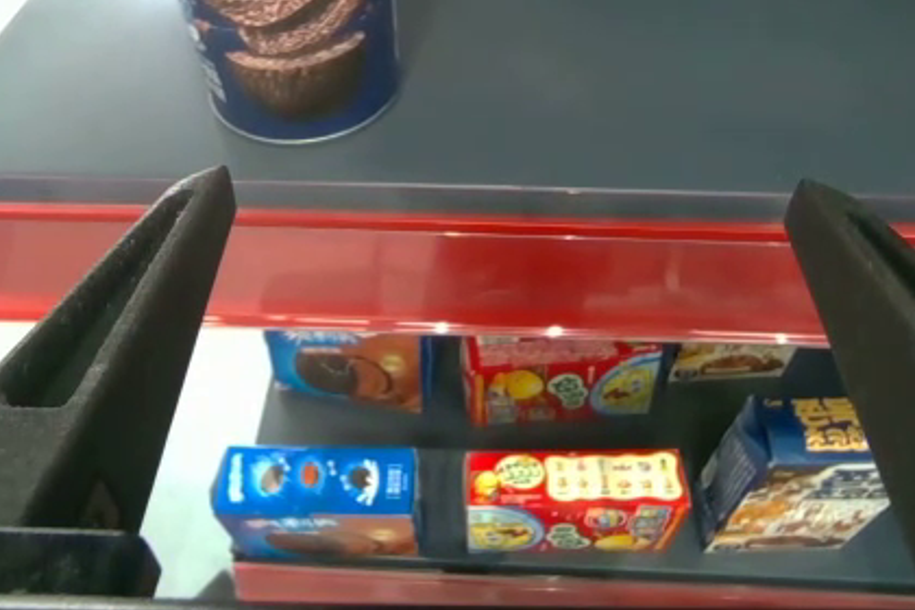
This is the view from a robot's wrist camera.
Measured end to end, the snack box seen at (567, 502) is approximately 14 centimeters.
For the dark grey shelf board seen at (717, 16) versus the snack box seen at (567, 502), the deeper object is the snack box.
